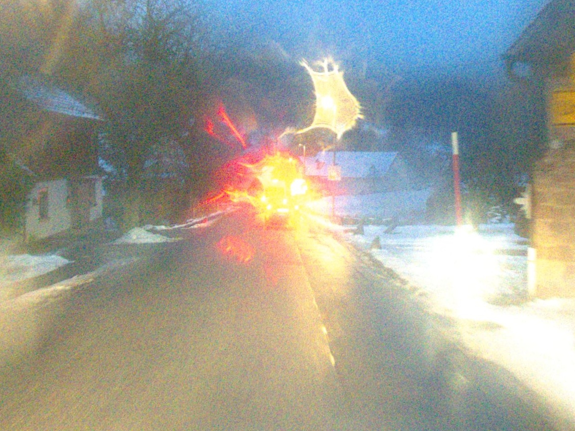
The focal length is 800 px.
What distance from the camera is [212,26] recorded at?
29525 mm

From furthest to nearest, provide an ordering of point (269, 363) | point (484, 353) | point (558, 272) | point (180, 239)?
point (180, 239), point (558, 272), point (484, 353), point (269, 363)

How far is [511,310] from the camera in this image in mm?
11109

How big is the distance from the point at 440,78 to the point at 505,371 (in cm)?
479

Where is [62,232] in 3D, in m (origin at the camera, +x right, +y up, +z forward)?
(-9.90, -0.70, 35.55)

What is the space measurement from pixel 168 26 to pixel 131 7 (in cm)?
1603

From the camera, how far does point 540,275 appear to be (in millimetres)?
12750

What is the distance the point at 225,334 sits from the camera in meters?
9.38

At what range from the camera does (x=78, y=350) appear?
8.61 metres

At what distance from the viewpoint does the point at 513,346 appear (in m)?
8.36

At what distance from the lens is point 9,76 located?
15.6m

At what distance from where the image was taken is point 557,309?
39.2 ft

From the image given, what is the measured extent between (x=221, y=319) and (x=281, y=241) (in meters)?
26.7

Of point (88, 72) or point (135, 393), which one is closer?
point (135, 393)

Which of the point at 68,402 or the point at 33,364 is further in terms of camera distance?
the point at 33,364

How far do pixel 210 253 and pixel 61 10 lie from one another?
8.50 m

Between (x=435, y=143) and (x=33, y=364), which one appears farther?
(x=435, y=143)

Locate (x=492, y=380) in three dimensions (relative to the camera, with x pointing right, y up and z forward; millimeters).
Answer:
(1921, -1473, 7469)

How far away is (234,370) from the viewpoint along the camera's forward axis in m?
7.36

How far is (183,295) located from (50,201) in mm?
22164

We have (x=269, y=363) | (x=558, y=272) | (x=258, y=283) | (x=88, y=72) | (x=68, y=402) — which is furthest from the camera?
(x=88, y=72)

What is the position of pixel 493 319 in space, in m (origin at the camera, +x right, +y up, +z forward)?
(2.72, -1.31, 10.52)

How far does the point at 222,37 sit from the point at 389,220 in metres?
12.0
